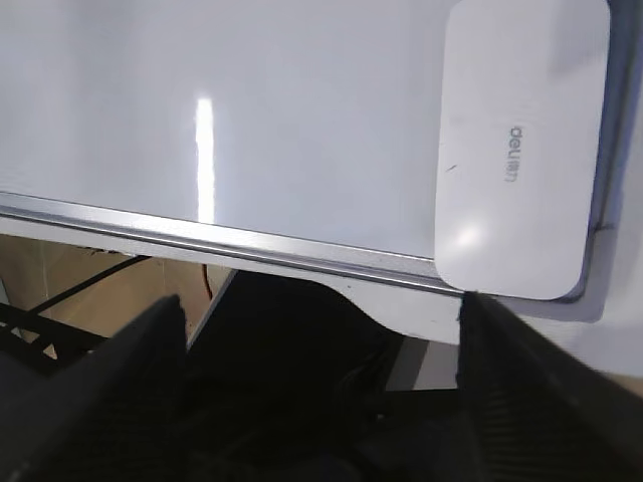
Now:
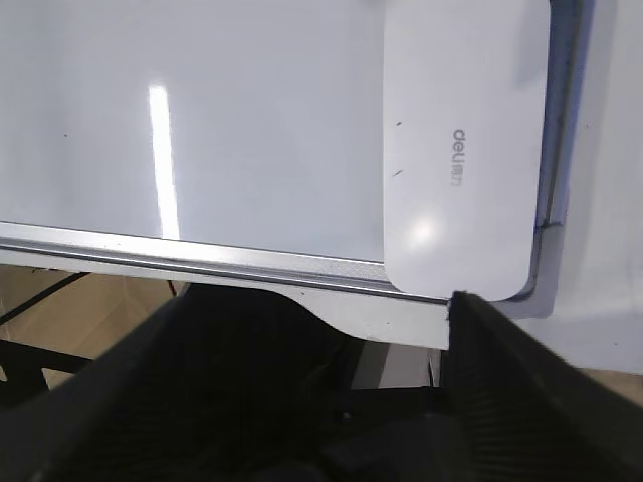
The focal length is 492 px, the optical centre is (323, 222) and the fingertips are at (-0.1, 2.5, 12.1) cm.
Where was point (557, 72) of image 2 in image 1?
[615, 78]
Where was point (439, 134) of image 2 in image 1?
[495, 131]
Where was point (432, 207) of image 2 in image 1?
[484, 205]
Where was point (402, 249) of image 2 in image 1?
[453, 246]
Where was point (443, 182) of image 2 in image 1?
[497, 179]
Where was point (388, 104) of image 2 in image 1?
[446, 100]
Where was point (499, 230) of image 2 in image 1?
[552, 229]
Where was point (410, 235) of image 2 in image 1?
[460, 233]
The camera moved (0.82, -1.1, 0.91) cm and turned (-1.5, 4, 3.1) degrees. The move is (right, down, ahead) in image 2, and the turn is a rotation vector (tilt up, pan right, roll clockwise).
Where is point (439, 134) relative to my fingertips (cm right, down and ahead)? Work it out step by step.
Same point in image 1: (495, 131)
Lens distortion: small
Without the rotation = (495, 131) rotated by (1.5, -4, -3.1) degrees = (453, 112)
Shift in y = 112 - 134 = -22 px
Pixels from centre = 112 - 222 = -110 px
Depth = (focal length * move down - pixels from centre * move ahead) / shift = (492 * (-1.1) - (-110) * 0.91) / (-22) = (-541.2 - (-100.1)) / (-22) = -441.1 / (-22) = 20.1 cm
Right of the camera = (x - centre x) * depth / focal length = (439 - 323) * 20.1 / 492 = 4.7 cm
Down from the camera = (y - centre y) * depth / focal length = (134 - 222) * 20.1 / 492 = -3.6 cm
Offset = (right, down, depth) - fingertips = (4.7, -3.6, 20.1) - (-0.1, 2.5, 12.1) = (4.8, -6.1, 8.0) cm
If I closed now, would that point be between the fingertips? no
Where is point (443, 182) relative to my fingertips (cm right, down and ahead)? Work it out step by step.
Same point in image 1: (497, 179)
Lens distortion: small
Without the rotation = (497, 179) rotated by (1.5, -4, -3.1) degrees = (457, 159)
Shift in y = 159 - 182 = -23 px
Pixels from centre = 159 - 222 = -63 px
Depth = (focal length * move down - pixels from centre * move ahead) / shift = (492 * (-1.1) - (-63) * 0.91) / (-23) = (-541.2 - (-57.33)) / (-23) = -483.87 / (-23) = 21.0 cm
Right of the camera = (x - centre x) * depth / focal length = (443 - 323) * 21.0 / 492 = 5.1 cm
Down from the camera = (y - centre y) * depth / focal length = (182 - 222) * 21.0 / 492 = -1.7 cm
Offset = (right, down, depth) - fingertips = (5.1, -1.7, 21.0) - (-0.1, 2.5, 12.1) = (5.2, -4.2, 8.9) cm
If I closed now, would that point be between the fingertips? no
